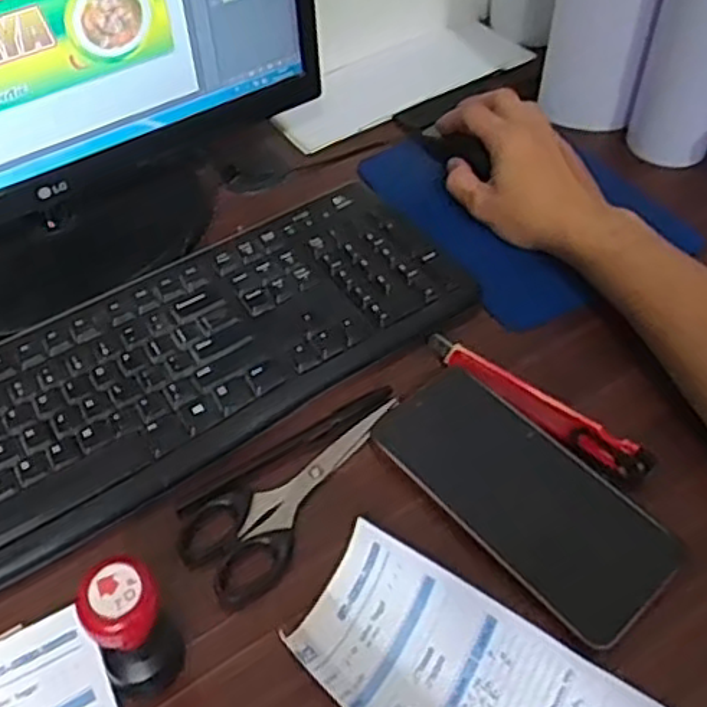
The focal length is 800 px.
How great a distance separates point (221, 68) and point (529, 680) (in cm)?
40.6

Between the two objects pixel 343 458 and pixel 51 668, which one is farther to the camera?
pixel 343 458

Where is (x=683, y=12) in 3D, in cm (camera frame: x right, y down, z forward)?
(24.4, -25.3, 58.4)

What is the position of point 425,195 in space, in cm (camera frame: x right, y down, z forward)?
(5.7, -12.7, 63.8)

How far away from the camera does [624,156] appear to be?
66.8 cm

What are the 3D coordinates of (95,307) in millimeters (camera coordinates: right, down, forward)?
(-178, -32, 540)

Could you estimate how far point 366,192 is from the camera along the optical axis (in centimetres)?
63.7

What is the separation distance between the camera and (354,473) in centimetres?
48.0

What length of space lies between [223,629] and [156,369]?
0.530ft

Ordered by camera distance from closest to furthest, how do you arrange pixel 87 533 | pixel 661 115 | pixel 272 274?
1. pixel 87 533
2. pixel 272 274
3. pixel 661 115

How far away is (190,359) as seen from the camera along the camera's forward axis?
20.17 inches

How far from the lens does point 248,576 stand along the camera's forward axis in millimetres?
440

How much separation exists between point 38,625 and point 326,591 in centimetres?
14.8

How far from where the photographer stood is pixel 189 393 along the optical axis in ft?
1.62

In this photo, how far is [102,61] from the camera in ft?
1.58

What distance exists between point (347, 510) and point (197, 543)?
0.276 ft

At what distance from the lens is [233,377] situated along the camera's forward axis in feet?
1.65

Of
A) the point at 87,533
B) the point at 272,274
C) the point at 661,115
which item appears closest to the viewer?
the point at 87,533

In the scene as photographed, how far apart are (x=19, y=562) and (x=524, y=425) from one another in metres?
0.29

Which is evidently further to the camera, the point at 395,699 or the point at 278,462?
the point at 278,462

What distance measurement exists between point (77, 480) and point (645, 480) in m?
0.32

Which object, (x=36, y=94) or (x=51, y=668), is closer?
(x=51, y=668)

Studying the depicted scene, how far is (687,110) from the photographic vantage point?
25.20 inches
